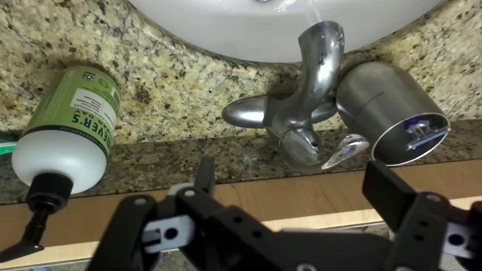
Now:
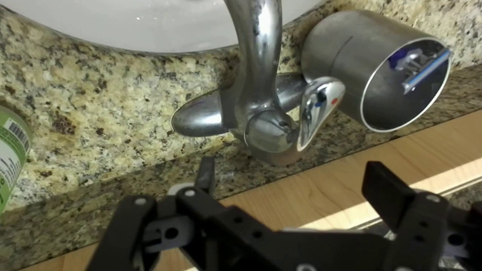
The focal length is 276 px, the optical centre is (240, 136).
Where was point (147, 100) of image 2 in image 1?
[210, 91]
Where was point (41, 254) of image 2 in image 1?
[110, 189]
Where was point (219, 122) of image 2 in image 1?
[260, 120]
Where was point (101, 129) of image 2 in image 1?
[169, 105]
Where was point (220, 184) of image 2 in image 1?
[249, 168]
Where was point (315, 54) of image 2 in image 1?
[351, 92]
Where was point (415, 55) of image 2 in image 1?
[423, 124]
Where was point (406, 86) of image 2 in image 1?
[410, 146]
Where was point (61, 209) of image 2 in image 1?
[123, 157]
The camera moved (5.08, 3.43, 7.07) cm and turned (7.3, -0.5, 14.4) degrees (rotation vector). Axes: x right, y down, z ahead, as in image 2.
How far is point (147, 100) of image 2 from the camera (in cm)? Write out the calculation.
In image 1: (210, 91)
Lens distortion: small
Corrected for the turn = (210, 91) rotated by (-7.3, 0.5, -14.4) degrees = (207, 135)
Disparity in x = 207 - 147 = 60 px
Pixels from centre = 207 - 240 = -33 px
Depth = (focal length * move right - pixels from centre * move ahead) / disparity = (276 * 5.08 - (-33) * 7.07) / 60 = (1402.08 - (-233.31)) / 60 = 1635.39 / 60 = 27.3 cm
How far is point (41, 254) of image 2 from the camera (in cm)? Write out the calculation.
In image 1: (110, 189)
Lens distortion: small
Corrected for the turn = (110, 189) rotated by (-7.3, 0.5, -14.4) degrees = (130, 258)
Disparity in x = 130 - 41 = 89 px
Pixels from centre = 130 - 240 = -110 px
Depth = (focal length * move right - pixels from centre * move ahead) / disparity = (276 * 5.08 - (-110) * 7.07) / 89 = (1402.08 - (-777.7)) / 89 = 2179.78 / 89 = 24.5 cm
